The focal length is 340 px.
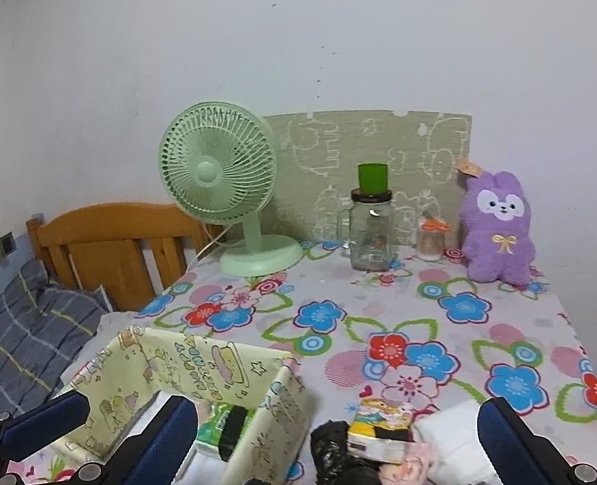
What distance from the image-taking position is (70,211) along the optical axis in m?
0.980

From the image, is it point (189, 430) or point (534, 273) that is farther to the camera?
point (534, 273)

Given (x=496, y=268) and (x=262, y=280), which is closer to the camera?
(x=496, y=268)

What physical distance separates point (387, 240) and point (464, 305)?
17.8 cm

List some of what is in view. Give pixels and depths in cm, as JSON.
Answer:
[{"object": "purple plush", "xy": [500, 228], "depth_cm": 50.8}, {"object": "yellow pack", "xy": [381, 433], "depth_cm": 23.4}, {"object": "jar", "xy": [371, 231], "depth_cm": 57.3}, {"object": "flowered worktop", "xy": [367, 311], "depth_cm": 47.8}, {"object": "green fan", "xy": [223, 173], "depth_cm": 52.3}, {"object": "white cloth", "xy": [455, 449], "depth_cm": 21.7}]

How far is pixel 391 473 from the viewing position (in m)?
0.225

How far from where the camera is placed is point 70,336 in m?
0.810

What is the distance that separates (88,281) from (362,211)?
101.9 cm

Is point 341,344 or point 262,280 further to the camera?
point 262,280

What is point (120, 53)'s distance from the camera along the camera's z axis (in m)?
0.741

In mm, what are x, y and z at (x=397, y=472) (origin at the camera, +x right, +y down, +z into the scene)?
(78, 185, 222)

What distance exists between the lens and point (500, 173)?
571 mm

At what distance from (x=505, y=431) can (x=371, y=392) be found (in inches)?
10.92

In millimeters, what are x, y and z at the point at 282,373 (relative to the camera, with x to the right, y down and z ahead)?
(-13, 98, 244)

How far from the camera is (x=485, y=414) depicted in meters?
0.089

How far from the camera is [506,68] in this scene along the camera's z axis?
50.6 cm

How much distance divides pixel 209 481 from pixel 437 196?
62.6 centimetres

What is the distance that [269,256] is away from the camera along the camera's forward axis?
656 mm
